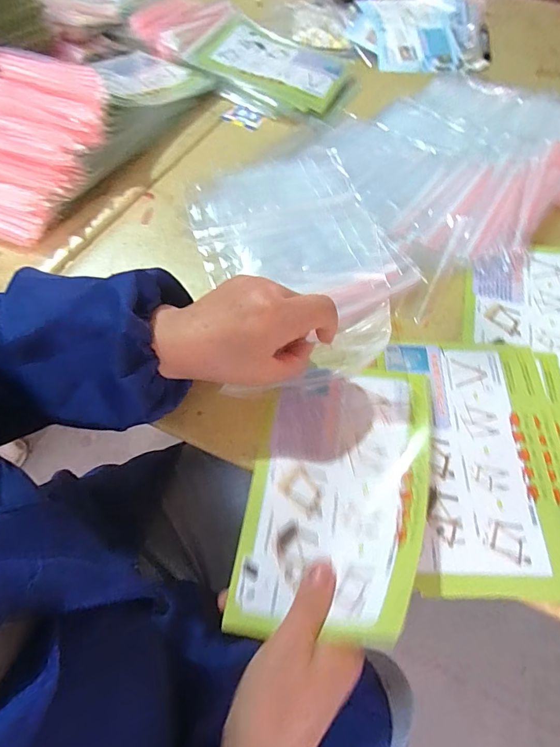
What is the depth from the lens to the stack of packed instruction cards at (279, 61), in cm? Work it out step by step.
Edge pixels: (203, 42), (338, 101)
Actual size across the view ≈ 23.5 cm
Size in the image = √((338 − 203)² + (101 − 42)²) = 147 px
Focal length ≈ 400 px
Depth = focal length × actual size ÷ size in the image = 400 × 23.5 ÷ 147 = 63.9 cm
